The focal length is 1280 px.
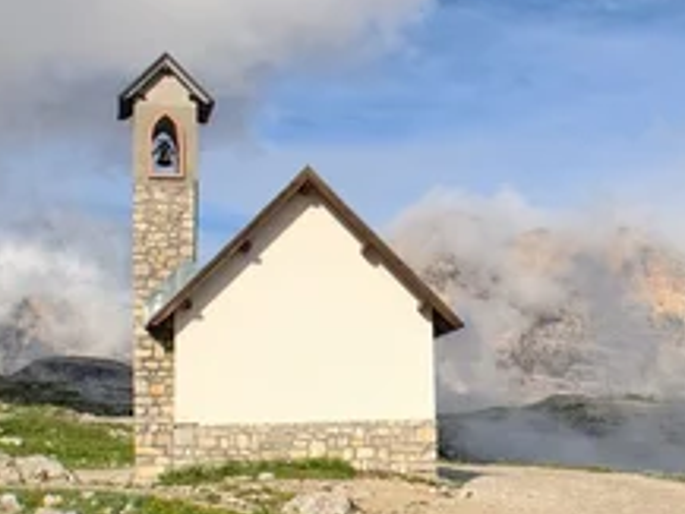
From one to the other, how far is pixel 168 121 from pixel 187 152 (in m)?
1.01

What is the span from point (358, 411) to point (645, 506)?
26.4ft

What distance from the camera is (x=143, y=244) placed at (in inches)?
1485

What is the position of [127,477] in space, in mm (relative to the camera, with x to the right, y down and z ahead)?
(-5580, 5891, 34881)

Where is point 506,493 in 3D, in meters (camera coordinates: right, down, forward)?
(4.22, 6.14, 32.55)

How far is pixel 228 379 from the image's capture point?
33989 mm

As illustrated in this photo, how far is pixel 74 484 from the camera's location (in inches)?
1287

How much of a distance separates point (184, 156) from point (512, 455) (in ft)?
98.6

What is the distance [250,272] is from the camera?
34360 millimetres

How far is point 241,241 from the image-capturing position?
33.8m

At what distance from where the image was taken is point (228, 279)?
34254 millimetres

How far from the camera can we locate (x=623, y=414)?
7072 centimetres

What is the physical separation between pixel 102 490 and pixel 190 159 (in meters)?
11.2

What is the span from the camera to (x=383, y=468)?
34.0 m

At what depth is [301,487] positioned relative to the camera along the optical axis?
30.2m

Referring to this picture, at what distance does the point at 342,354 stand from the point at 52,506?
9222 millimetres

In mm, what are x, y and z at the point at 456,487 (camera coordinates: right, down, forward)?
(2928, 5987, 32816)
